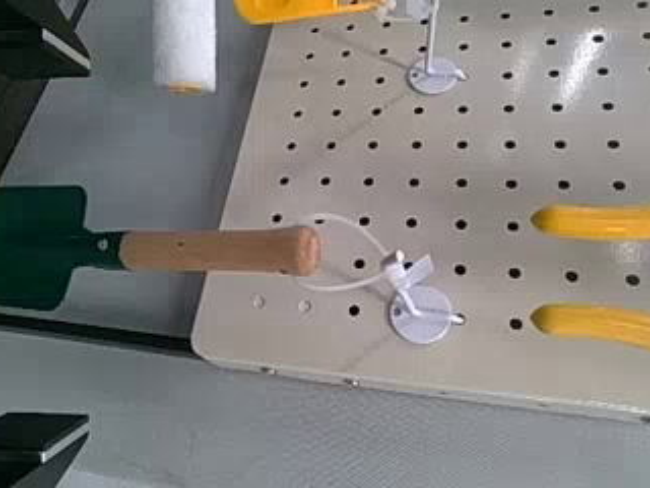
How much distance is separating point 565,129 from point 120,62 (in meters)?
0.407

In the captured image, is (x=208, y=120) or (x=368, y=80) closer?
(x=368, y=80)

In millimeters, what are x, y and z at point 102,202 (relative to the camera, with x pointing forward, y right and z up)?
(363, -188, 35)

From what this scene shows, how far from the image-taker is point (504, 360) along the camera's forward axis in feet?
0.757

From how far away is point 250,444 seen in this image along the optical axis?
0.866 feet

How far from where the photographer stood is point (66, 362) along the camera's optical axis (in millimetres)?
306

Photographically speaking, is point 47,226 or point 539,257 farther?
point 539,257

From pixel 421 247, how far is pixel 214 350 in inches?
5.43

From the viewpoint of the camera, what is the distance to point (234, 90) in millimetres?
388

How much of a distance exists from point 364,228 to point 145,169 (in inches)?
8.17

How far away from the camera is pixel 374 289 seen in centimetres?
25.8

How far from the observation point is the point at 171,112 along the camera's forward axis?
391mm

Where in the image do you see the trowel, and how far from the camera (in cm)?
[212,251], 18.0 cm

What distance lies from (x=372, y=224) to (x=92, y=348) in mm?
215

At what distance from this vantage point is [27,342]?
31.9 centimetres

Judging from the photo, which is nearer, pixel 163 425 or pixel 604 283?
pixel 604 283

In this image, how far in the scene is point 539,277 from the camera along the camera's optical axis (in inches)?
9.66

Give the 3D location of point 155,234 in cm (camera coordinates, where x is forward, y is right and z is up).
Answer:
(19.1, -7.5, 0.4)
